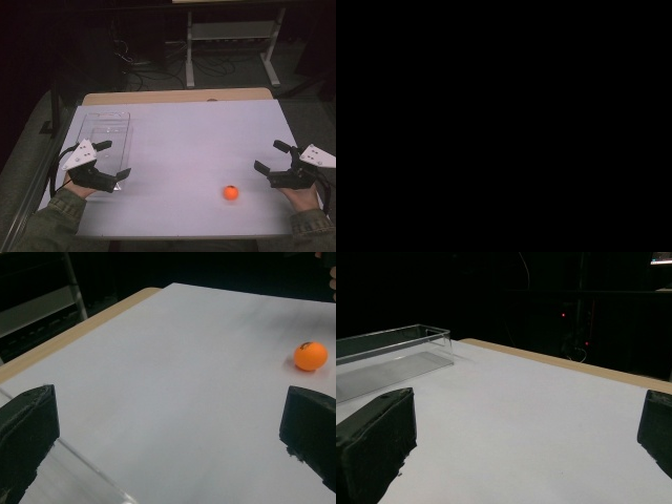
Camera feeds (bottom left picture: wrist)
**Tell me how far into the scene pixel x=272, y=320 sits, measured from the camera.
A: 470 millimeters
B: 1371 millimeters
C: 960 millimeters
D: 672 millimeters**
A

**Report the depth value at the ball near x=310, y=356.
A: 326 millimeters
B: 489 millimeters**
A

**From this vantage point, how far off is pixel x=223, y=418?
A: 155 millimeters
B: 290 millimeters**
B

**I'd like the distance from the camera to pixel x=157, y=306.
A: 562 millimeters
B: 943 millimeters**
A

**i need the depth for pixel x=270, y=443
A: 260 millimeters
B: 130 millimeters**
A

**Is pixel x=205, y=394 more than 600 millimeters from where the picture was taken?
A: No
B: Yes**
A

